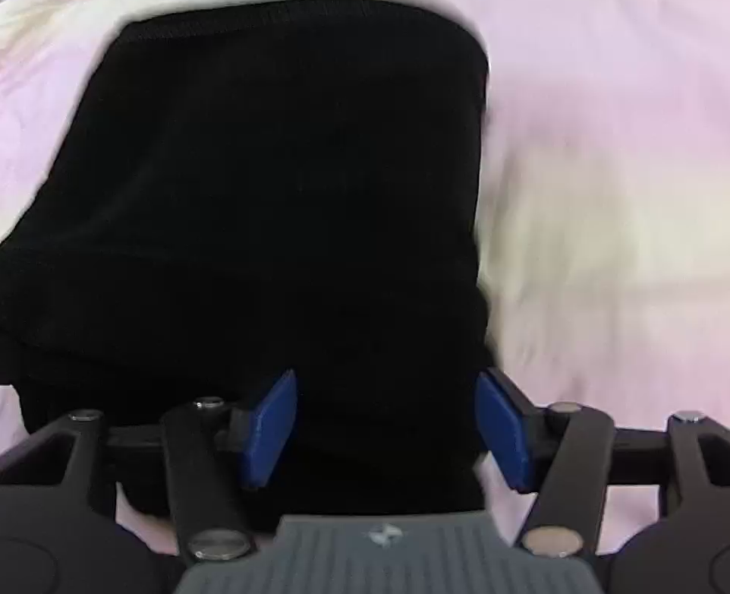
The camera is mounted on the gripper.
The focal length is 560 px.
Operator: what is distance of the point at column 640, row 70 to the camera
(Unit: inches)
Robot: 11.8 inches from the camera.
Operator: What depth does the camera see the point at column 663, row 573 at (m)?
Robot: I'd say 0.049 metres.
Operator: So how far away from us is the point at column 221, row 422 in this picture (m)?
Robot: Roughly 0.096 metres from the viewpoint.
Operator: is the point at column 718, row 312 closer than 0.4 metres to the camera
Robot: Yep
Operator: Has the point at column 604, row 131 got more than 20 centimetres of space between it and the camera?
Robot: Yep
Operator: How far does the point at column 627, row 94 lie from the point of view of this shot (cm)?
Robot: It's roughly 28.8 centimetres from the lens.
